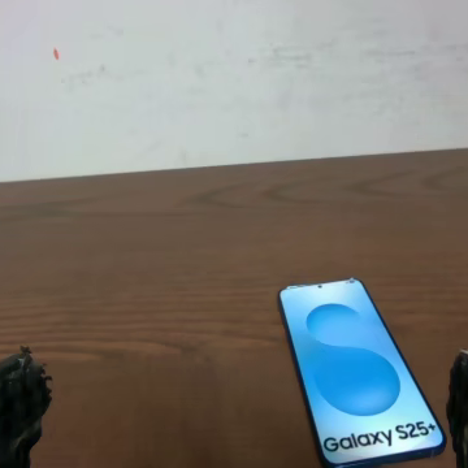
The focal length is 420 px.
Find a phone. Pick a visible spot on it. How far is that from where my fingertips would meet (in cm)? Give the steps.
Where the fingertips would meet: at (247, 384), depth ≈ 9.5 cm
Phone: at (376, 427), depth ≈ 25.5 cm
Ahead = object depth - fingertip depth = 25.5 - 9.5 = 16.0 cm
Right of the fingertips ≈ 7.7 cm
Down from the fingertips ≈ 8.3 cm
Distance = √(ahead² + right² + down²) = √(16.0² + 7.7² + 8.3²) = 19.6 cm
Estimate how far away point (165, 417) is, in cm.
27.7
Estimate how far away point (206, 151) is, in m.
0.610
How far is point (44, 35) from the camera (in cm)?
52.2
